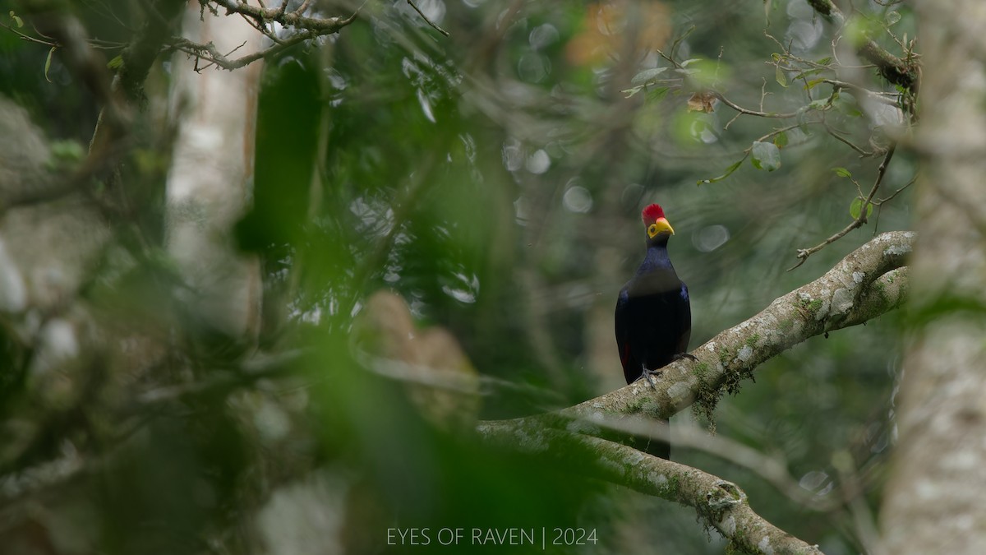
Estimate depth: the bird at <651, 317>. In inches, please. approximately 106.2 inches
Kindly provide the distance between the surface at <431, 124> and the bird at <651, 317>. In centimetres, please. approximately 182.6 centimetres
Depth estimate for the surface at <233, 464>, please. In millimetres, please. approximately 918 millimetres
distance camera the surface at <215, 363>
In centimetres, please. approximately 91.6 centimetres
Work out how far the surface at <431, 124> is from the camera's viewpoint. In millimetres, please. approximately 924 millimetres
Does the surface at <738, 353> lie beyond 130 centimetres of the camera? yes
